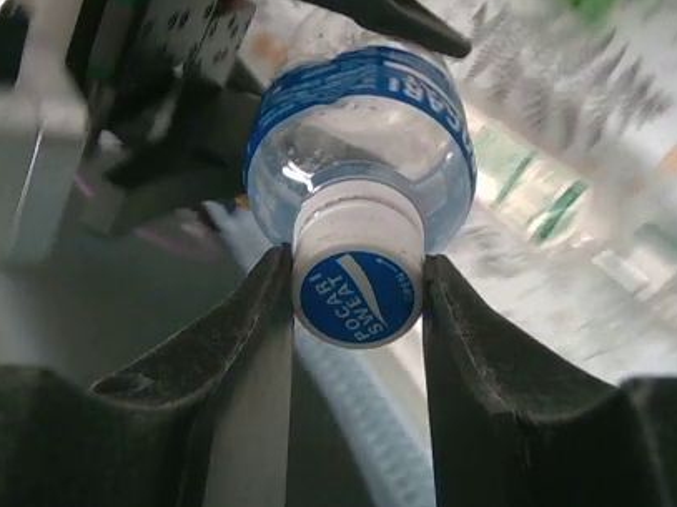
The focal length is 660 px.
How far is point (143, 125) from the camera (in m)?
0.213
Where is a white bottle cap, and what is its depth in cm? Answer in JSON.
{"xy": [358, 230], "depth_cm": 13.3}
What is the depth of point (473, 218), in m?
0.461
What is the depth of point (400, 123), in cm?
16.9
